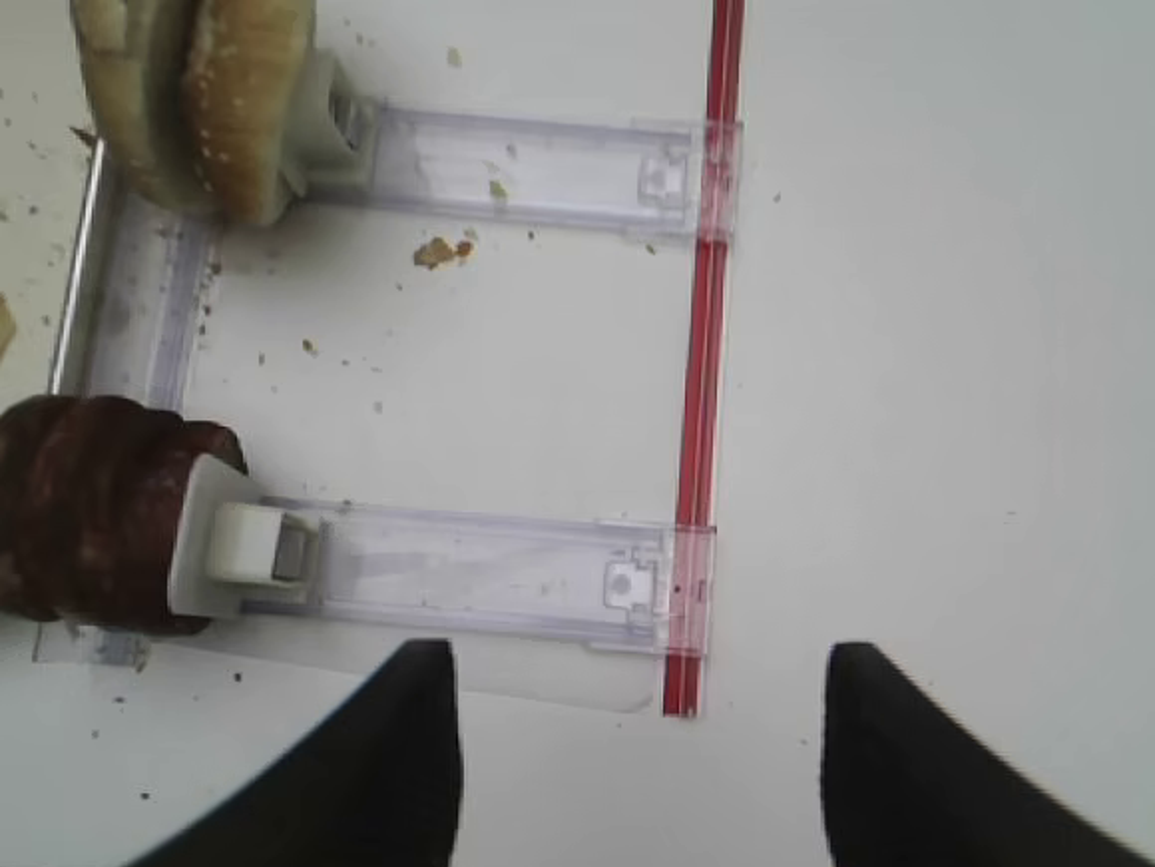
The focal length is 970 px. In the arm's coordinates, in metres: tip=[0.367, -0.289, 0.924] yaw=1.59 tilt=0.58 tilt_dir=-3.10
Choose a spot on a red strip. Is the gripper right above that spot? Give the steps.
Red strip: at (684, 668)
Spot straight below the gripper: (644, 676)
Error right in the image ≈ 0.011 m
Error up in the image ≈ 0.003 m
Image right, in the arm's axes = (cos(yaw), sin(yaw)) = (cos(1.59), sin(1.59)) = (-0.019, 1.000)
Image up, in the arm's axes = (-sin(yaw), cos(yaw)) = (-1.000, -0.019)
Move = error right · image right + error up · image up = 0.011 · (-0.019, 1.000) + 0.003 · (-1.000, -0.019) = (-0.003, 0.011) m
Goal = tip + move = (0.367, -0.289) + (-0.003, 0.011) = (0.364, -0.278) m
Length of the move = √((-0.003)² + 0.011²) = 0.011 m
Lined up (within 0.02 m)? 0.011 < 0.02, so yes
